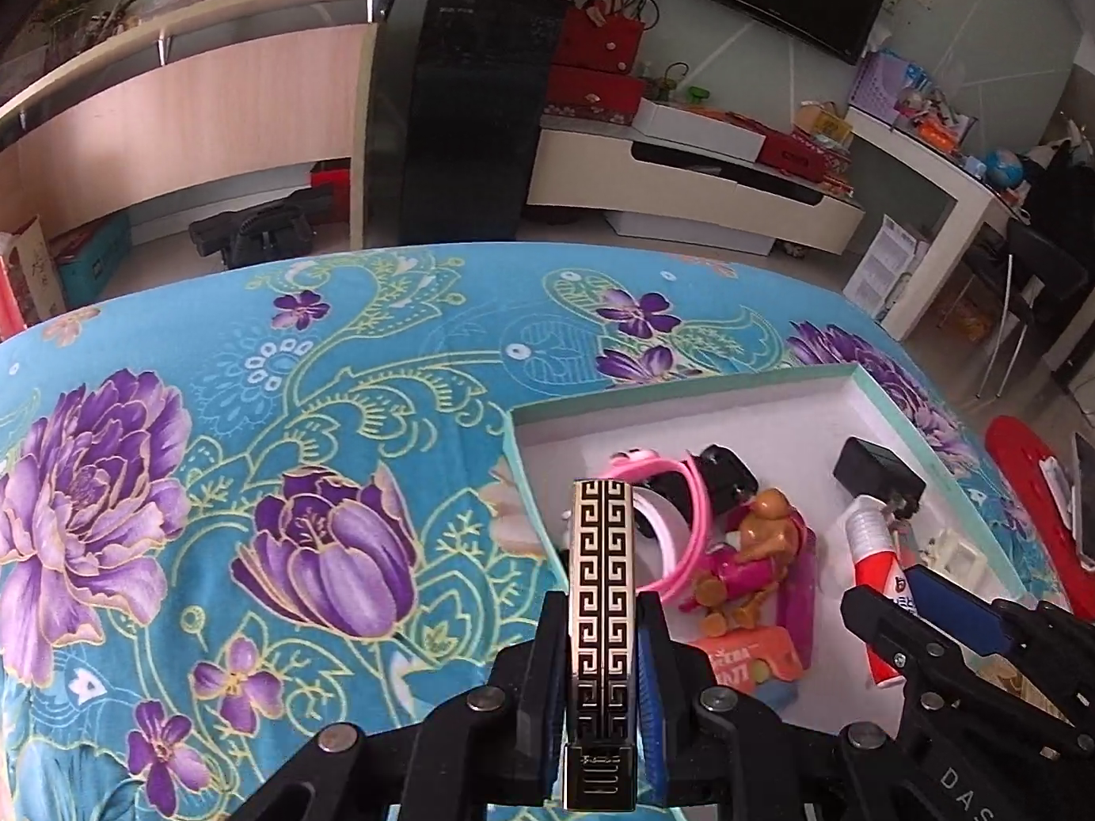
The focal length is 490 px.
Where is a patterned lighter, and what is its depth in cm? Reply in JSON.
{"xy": [601, 762], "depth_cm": 9.0}
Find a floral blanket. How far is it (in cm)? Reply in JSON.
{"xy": [240, 522], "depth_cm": 18.9}
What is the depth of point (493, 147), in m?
0.978
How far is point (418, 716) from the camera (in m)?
0.164
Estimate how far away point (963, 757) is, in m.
0.071
